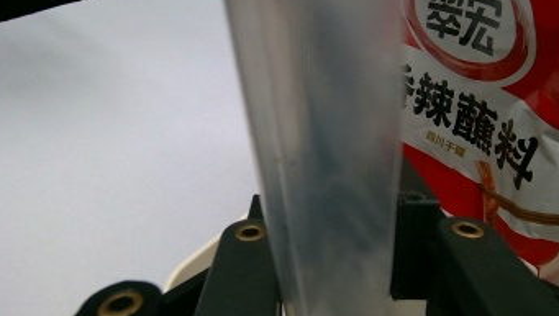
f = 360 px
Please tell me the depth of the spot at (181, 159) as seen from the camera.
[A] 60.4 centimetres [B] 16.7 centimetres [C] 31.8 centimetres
C
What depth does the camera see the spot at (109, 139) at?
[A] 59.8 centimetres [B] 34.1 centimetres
B
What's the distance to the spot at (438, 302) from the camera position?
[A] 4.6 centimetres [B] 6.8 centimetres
B
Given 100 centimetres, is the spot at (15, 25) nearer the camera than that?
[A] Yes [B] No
A
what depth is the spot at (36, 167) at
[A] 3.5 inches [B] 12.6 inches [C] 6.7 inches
B
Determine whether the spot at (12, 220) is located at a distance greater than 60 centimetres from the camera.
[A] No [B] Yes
A
